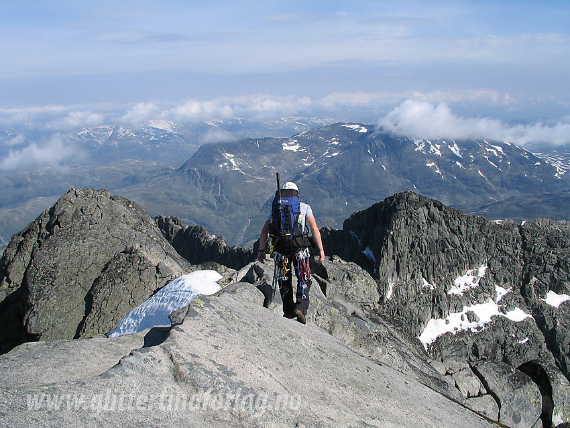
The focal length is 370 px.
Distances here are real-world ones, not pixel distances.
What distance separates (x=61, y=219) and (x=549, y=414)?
1251 inches

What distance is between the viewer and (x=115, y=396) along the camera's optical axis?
753 centimetres

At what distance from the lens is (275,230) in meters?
14.0

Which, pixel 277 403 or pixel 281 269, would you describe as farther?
pixel 281 269

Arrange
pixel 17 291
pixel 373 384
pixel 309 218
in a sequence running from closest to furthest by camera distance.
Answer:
pixel 373 384 → pixel 309 218 → pixel 17 291

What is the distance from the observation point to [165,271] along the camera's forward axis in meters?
28.0

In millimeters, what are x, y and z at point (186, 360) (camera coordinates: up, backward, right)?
(-3642, -9102, -2458)

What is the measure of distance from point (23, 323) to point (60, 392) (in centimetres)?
2128

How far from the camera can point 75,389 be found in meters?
7.47

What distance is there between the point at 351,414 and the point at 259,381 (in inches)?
97.4

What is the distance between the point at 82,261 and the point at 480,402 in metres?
26.0

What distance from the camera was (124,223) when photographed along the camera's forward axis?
3038 cm

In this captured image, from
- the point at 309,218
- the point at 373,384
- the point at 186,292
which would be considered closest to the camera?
the point at 373,384

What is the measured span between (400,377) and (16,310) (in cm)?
2615

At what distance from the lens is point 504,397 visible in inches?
573

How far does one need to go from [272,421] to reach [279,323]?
5169 mm

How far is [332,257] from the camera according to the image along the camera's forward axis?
2852cm

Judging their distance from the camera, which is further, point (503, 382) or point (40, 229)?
point (40, 229)

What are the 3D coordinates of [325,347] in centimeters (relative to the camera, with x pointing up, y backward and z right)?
(-462, -1263, 140)

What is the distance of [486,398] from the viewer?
1451cm

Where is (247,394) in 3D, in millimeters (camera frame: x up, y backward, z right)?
(-4268, -8680, -882)

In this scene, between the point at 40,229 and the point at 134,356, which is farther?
the point at 40,229

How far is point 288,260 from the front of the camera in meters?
14.5
